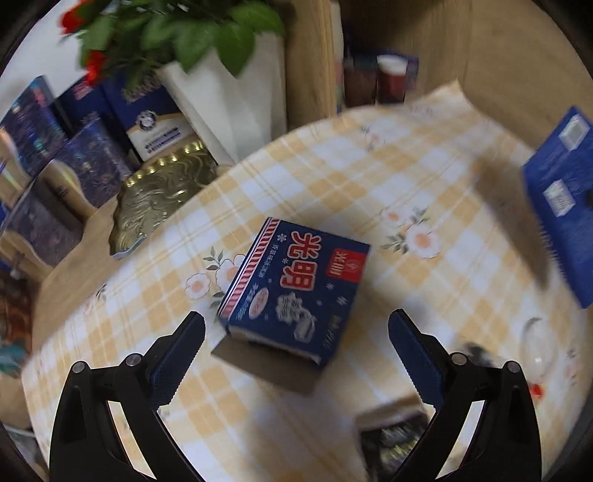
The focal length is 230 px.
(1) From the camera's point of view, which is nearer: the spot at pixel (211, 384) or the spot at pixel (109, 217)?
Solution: The spot at pixel (211, 384)
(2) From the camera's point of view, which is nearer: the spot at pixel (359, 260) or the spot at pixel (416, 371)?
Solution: The spot at pixel (416, 371)
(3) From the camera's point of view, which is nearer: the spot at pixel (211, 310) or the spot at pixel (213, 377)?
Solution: The spot at pixel (213, 377)
